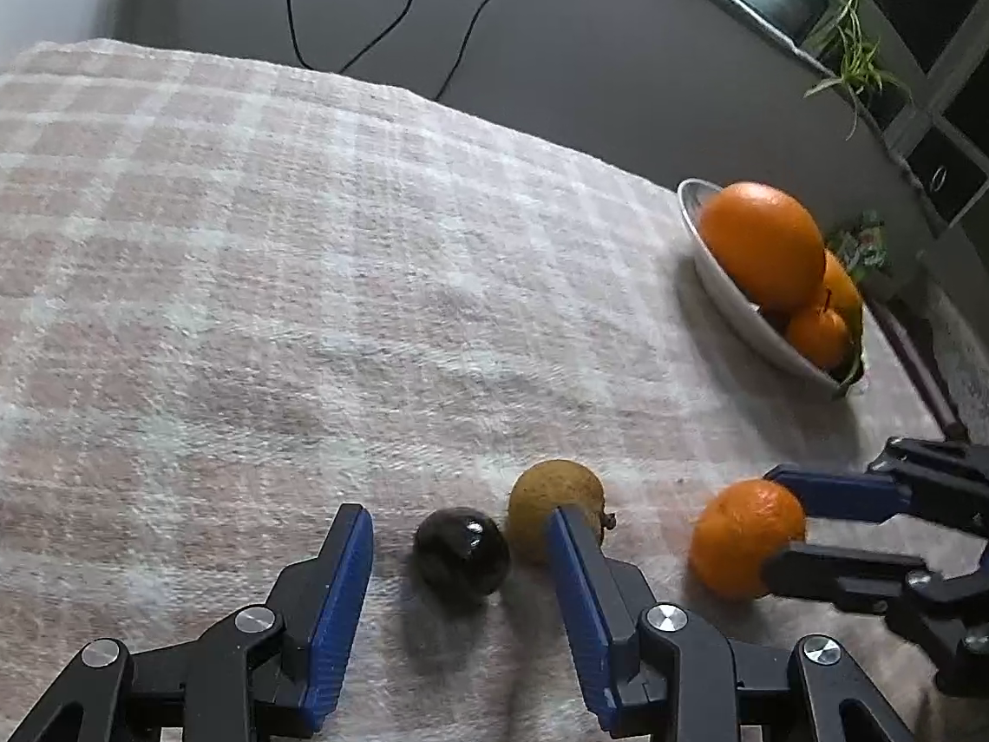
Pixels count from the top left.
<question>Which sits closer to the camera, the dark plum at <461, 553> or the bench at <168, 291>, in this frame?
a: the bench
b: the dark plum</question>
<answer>b</answer>
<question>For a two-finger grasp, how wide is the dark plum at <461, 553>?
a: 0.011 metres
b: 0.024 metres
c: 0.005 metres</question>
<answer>b</answer>
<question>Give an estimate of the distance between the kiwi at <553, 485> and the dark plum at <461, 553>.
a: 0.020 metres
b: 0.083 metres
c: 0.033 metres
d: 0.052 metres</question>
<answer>c</answer>
